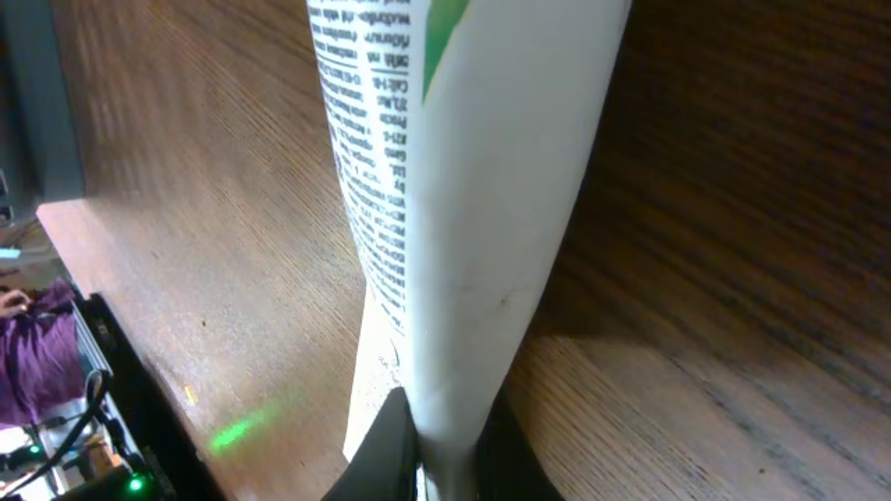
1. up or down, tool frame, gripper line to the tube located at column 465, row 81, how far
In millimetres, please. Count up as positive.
66
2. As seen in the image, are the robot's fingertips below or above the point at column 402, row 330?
below
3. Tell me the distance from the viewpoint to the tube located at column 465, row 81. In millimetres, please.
62
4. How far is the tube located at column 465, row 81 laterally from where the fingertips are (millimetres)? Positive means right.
4
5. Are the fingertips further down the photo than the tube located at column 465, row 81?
yes
